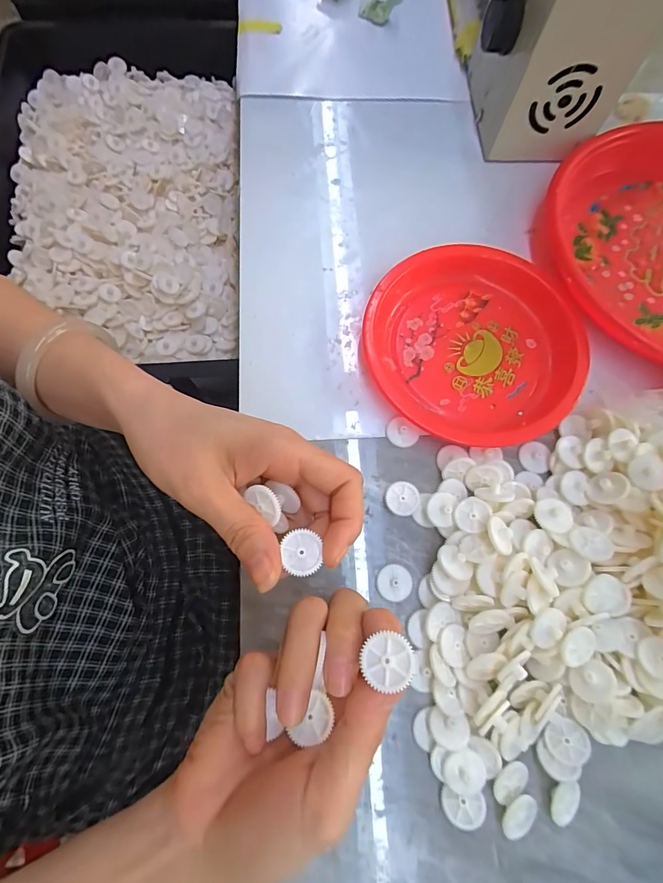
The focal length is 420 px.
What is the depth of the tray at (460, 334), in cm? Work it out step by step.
Edge pixels: (360, 348), (590, 348)
True size: about 16.2 cm
Apparent size = 590 - 360 = 230 px
Depth = focal length * true size / apparent size = 420 * 16.2 / 230 = 29.6 cm
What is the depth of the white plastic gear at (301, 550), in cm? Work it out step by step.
Edge pixels: (301, 528), (301, 577)
True size: about 2.3 cm
Apparent size = 577 - 528 = 49 px
Depth = focal length * true size / apparent size = 420 * 2.3 / 49 = 19.7 cm
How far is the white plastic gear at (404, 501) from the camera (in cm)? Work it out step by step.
Edge pixels: (384, 498), (420, 498)
True size: about 2.3 cm
Apparent size = 420 - 384 = 36 px
Depth = focal length * true size / apparent size = 420 * 2.3 / 36 = 26.8 cm
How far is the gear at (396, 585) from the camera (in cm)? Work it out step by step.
Edge pixels: (395, 563), (395, 603)
True size: about 2.4 cm
Apparent size = 603 - 563 = 40 px
Depth = focal length * true size / apparent size = 420 * 2.4 / 40 = 25.2 cm
